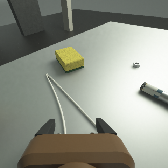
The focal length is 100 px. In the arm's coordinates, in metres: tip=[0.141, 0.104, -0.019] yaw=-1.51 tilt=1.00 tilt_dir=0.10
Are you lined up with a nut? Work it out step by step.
Nut: at (136, 65)
Spot straight below the gripper: (76, 127)
Gap right in the image ≈ 0.167 m
Gap up in the image ≈ 0.158 m
Image right, in the arm's axes = (cos(yaw), sin(yaw)) = (cos(-1.51), sin(-1.51)) = (0.061, -0.998)
Image up, in the arm's axes = (-sin(yaw), cos(yaw)) = (0.998, 0.061)
Move = gap right · image right + gap up · image up = 0.167 · (0.061, -0.998) + 0.158 · (0.998, 0.061) = (0.168, -0.157) m
Target = tip + move = (0.141, 0.104) + (0.168, -0.157) = (0.309, -0.053) m
Distance to move = √(0.168² + (-0.157)²) = 0.230 m
Lined up (within 0.02 m)? 0.230 ≥ 0.02, so no
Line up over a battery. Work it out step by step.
Battery: at (161, 95)
Spot straight below the gripper: (76, 127)
Gap right in the image ≈ 0.162 m
Gap up in the image ≈ 0.048 m
Image right, in the arm's axes = (cos(yaw), sin(yaw)) = (cos(-1.51), sin(-1.51)) = (0.061, -0.998)
Image up, in the arm's axes = (-sin(yaw), cos(yaw)) = (0.998, 0.061)
Move = gap right · image right + gap up · image up = 0.162 · (0.061, -0.998) + 0.048 · (0.998, 0.061) = (0.058, -0.159) m
Target = tip + move = (0.141, 0.104) + (0.058, -0.159) = (0.199, -0.055) m
Distance to move = √(0.058² + (-0.159)²) = 0.169 m
Lined up to begin with (within 0.02 m)? 0.169 ≥ 0.02, so no
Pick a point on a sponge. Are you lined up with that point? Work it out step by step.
Sponge: at (69, 59)
Spot straight below the gripper: (76, 127)
Gap right in the image ≈ -0.014 m
Gap up in the image ≈ 0.168 m
Image right, in the arm's axes = (cos(yaw), sin(yaw)) = (cos(-1.51), sin(-1.51)) = (0.061, -0.998)
Image up, in the arm's axes = (-sin(yaw), cos(yaw)) = (0.998, 0.061)
Move = gap right · image right + gap up · image up = -0.014 · (0.061, -0.998) + 0.168 · (0.998, 0.061) = (0.167, 0.024) m
Target = tip + move = (0.141, 0.104) + (0.167, 0.024) = (0.308, 0.128) m
Distance to move = √(0.167² + 0.024²) = 0.169 m
Lined up (within 0.02 m)? 0.169 ≥ 0.02, so no
